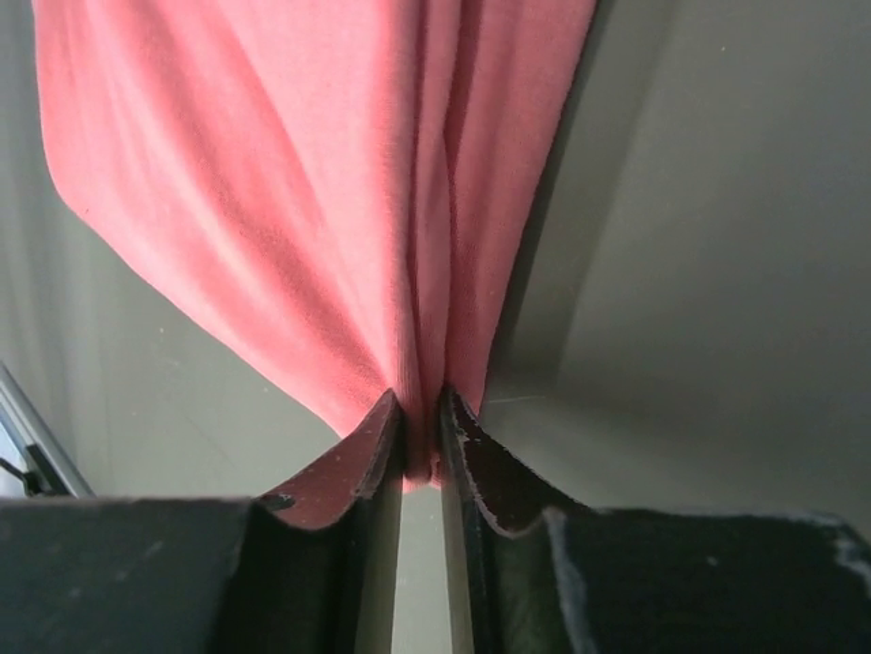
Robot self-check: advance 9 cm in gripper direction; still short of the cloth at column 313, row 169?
No.
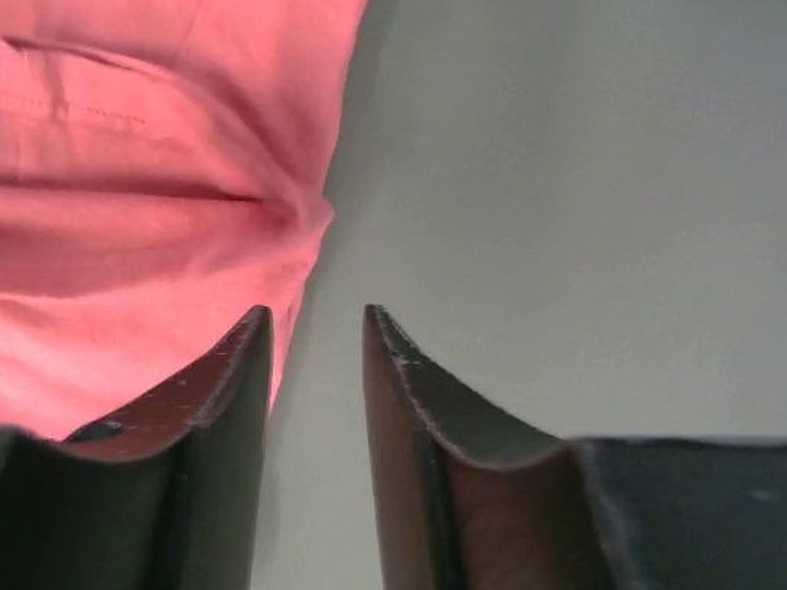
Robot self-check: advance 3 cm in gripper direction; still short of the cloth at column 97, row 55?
Yes.
